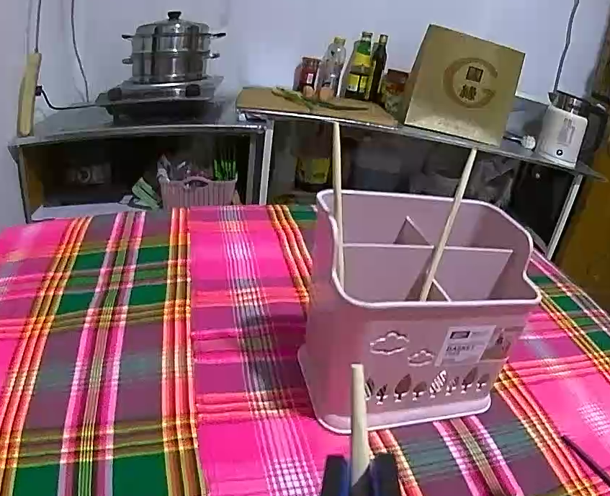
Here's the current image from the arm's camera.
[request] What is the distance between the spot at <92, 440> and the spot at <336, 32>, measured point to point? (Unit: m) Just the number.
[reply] 1.5
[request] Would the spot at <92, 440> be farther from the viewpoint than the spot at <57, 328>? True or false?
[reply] false
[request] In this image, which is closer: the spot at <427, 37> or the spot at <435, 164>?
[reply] spot at <427, 37>
